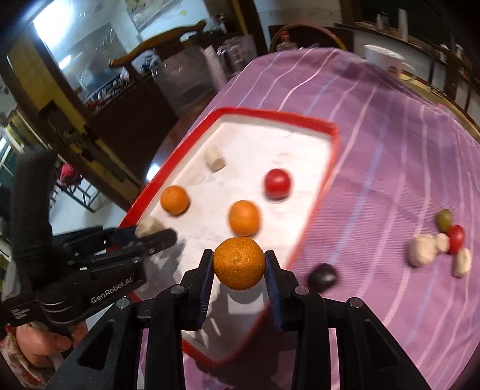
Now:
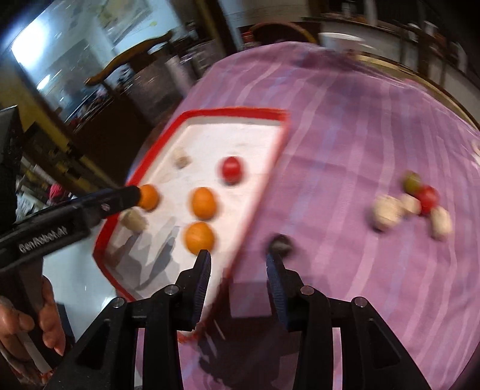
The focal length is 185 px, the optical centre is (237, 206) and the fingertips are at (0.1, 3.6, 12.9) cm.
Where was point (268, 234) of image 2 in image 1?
[314, 261]
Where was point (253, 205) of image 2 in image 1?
[299, 227]
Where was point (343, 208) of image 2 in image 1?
[383, 239]
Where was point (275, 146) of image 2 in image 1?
[324, 163]
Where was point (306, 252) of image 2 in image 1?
[348, 283]
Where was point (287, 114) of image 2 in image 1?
[336, 128]
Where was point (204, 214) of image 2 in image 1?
[246, 230]
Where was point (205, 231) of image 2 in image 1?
[248, 252]
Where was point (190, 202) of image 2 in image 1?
[228, 214]
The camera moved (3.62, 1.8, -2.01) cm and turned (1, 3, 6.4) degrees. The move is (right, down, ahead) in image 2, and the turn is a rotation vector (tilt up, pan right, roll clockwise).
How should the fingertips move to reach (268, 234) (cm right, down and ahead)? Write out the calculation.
In image 1: (314, 261)
Lens distortion: too large to triangulate
Depth by eye ≈ 18.0 cm
Right of the camera = (x - centre x) * depth / focal length = (268 - 237) * 18.0 / 185 = 3.0 cm
Down from the camera = (y - centre y) * depth / focal length = (234 - 206) * 18.0 / 185 = 2.7 cm
Offset = (right, down, depth) - fingertips = (3.0, 2.7, 18.0) - (0.1, 3.6, 12.9) = (2.9, -0.9, 5.1) cm
Would closing now pinch that exact spot? no
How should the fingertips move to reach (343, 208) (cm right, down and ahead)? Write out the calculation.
In image 1: (383, 239)
Lens distortion: too large to triangulate
Depth by eye ≈ 16.8 cm
Right of the camera ≈ 11.0 cm
Down from the camera ≈ 0.1 cm
Offset = (right, down, depth) - fingertips = (11.0, 0.1, 16.8) - (0.1, 3.6, 12.9) = (10.9, -3.5, 3.9) cm
Would closing now pinch that exact spot? no
